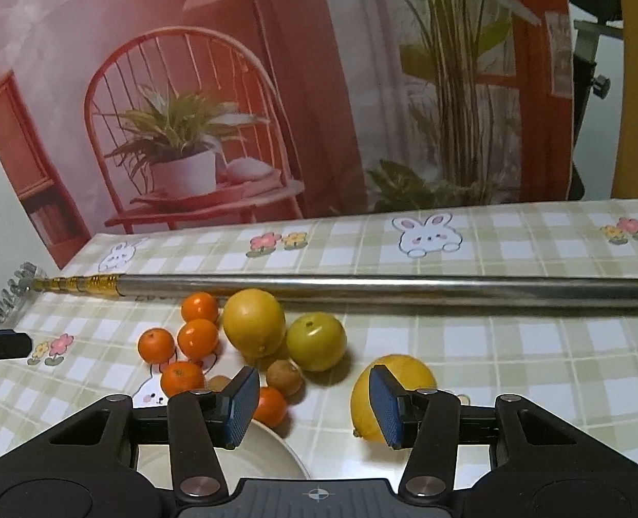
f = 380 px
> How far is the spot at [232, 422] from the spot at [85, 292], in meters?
0.542 meters
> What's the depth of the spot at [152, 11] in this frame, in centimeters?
53.0 centimeters
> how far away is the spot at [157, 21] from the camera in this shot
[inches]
21.4 inches
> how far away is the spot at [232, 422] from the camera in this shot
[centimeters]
9.1 centimeters
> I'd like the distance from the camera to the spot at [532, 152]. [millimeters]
606 millimeters
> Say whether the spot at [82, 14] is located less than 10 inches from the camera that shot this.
no
